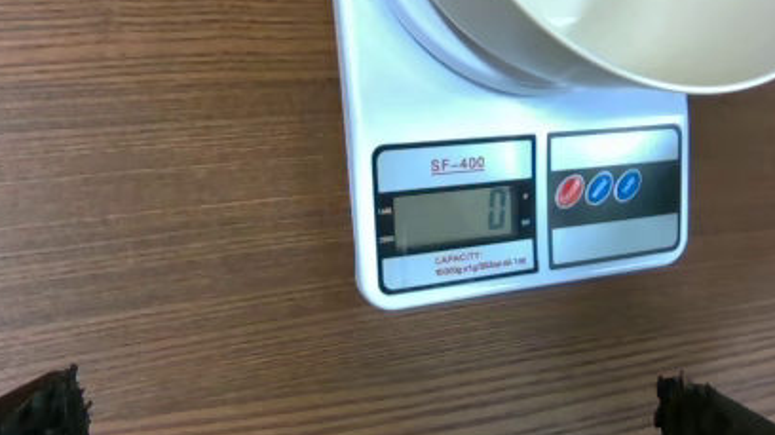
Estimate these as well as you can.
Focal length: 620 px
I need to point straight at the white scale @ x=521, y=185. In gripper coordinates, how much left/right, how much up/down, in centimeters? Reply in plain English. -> Aligning the claw with the white scale @ x=521, y=185 in the end effector's frame takes 5.4 centimeters to the right and 3.1 centimeters down.
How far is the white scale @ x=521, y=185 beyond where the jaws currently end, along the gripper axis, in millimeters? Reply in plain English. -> The forward offset of the white scale @ x=521, y=185 from the gripper's fingertips along the tool axis is 149 millimeters.
